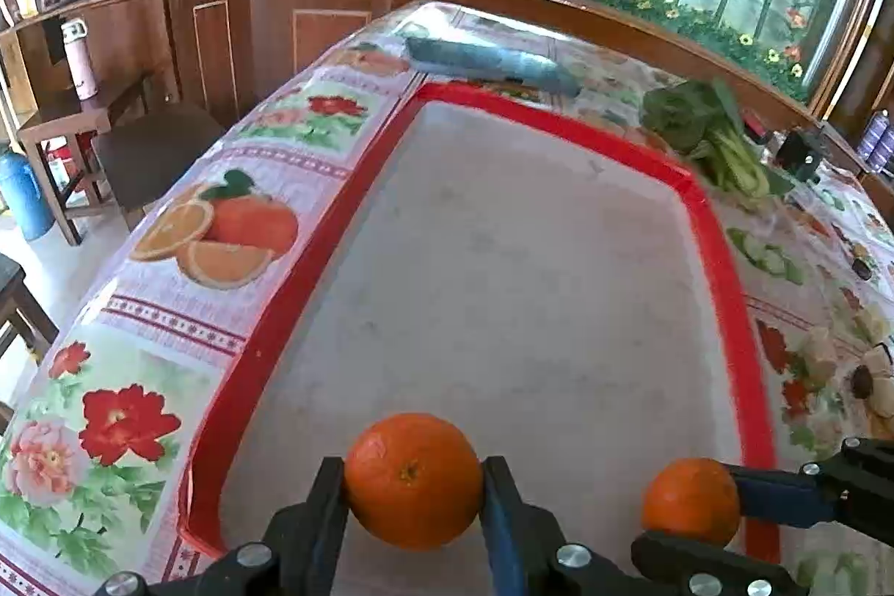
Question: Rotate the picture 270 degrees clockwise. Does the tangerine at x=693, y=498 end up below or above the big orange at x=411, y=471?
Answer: above

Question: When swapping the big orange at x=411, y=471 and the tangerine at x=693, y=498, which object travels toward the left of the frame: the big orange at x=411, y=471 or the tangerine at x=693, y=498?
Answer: the tangerine

